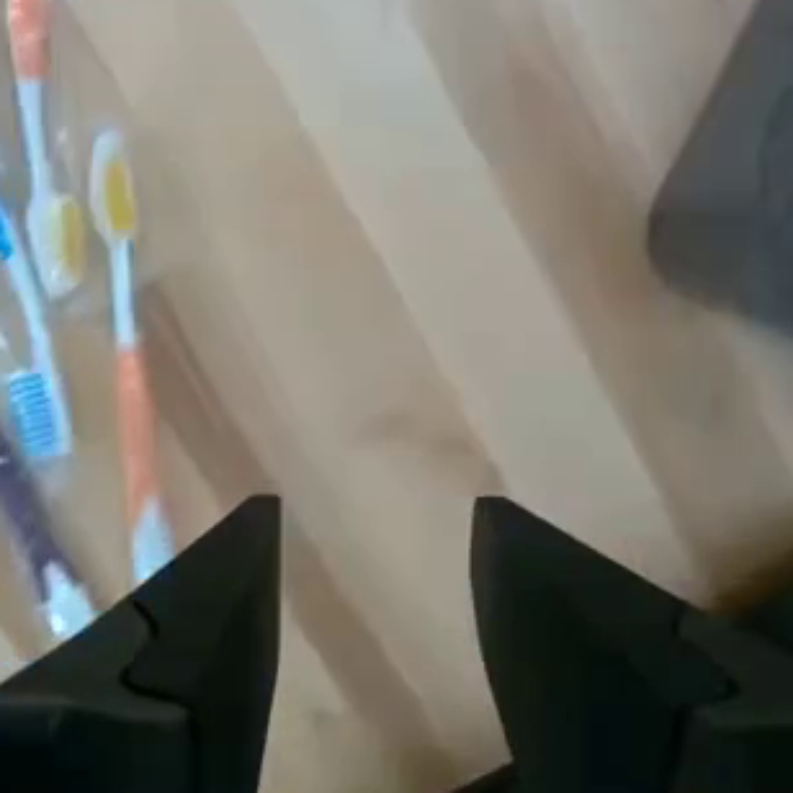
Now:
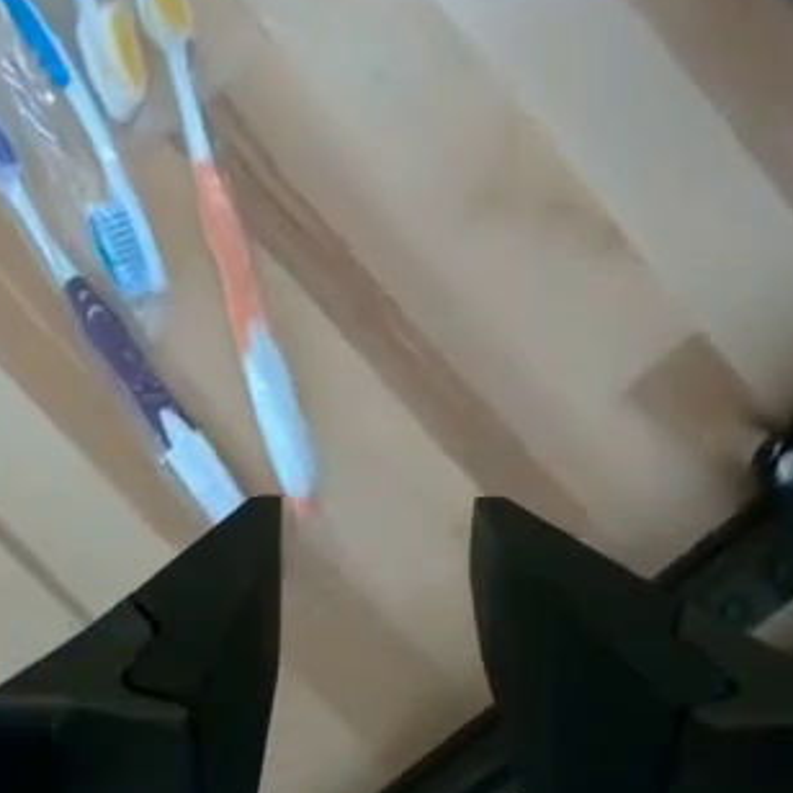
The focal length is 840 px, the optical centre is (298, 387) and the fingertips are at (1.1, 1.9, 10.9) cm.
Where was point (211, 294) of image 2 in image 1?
[112, 468]
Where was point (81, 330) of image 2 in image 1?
out of view
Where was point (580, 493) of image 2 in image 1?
[418, 688]
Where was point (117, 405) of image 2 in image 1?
[8, 549]
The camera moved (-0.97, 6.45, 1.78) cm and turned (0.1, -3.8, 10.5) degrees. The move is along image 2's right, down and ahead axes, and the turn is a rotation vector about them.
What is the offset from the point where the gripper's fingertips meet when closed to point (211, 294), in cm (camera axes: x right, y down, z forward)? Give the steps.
In image 1: (112, 468)
Lens distortion: small
Without the rotation = (112, 468) rotated by (-0.1, 3.8, -10.5) degrees = (187, 496)
Disparity in y = 496 − 294 = 202 px
Pixels from centre = 496 − 387 = 109 px
Depth = (focal length × move down − pixels from centre × move ahead) / disparity = (840 × 6.45 − 109 × 1.78) / 202 = (5418 − 194.02) / 202 = 5223.98 / 202 = 25.9 cm
Right of the camera = (x − centre x) × depth / focal length = (211 − 298) × 25.9 / 840 = -2.7 cm
Down from the camera = (y − centre y) × depth / focal length = (294 − 387) × 25.9 / 840 = -2.9 cm
From the fingertips = (right, down, depth) − fingertips = (-2.7, -2.9, 25.9) − (1.1, 1.9, 10.9) = (-3.8, -4.8, 15.0) cm
If I closed now, would that point be between the fingertips? no
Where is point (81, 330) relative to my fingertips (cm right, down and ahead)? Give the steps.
In image 1: out of view, so can't triangulate
Depth by eye ≈ 26.6 cm
Right of the camera = (x − centre x) × depth / focal length = (81 − 298) × 26.6 / 840 = -6.9 cm
Down from the camera = (y − centre y) × depth / focal length = (330 − 387) × 26.6 / 840 = -1.8 cm
From the fingertips = (right, down, depth) − fingertips = (-6.9, -1.8, 26.6) − (1.1, 1.9, 10.9) = (-8.0, -3.7, 15.7) cm
If I closed now, would that point be between the fingertips? no
